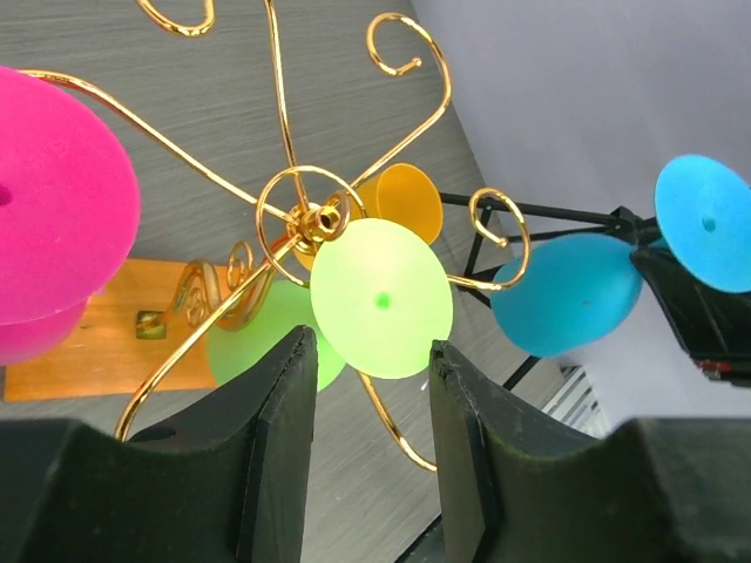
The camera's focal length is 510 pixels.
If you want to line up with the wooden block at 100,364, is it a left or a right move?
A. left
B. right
A
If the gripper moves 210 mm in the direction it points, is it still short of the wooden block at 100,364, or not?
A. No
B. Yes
A
